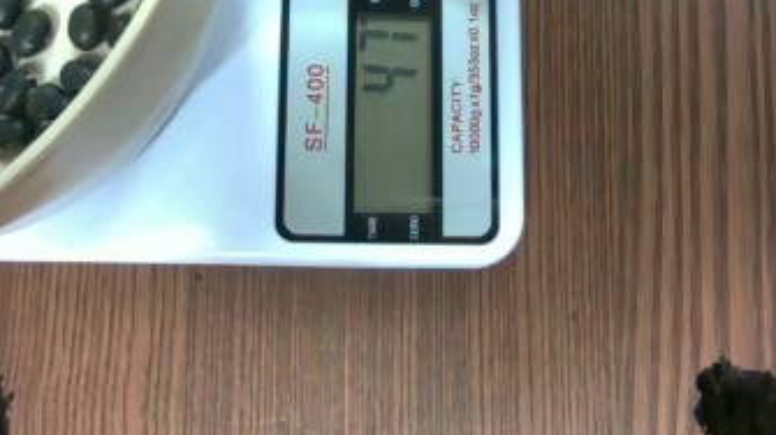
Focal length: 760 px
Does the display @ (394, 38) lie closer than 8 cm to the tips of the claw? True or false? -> false
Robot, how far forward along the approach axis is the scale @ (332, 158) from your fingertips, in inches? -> about 3.9 in
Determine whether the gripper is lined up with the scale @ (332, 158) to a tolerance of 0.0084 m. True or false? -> false
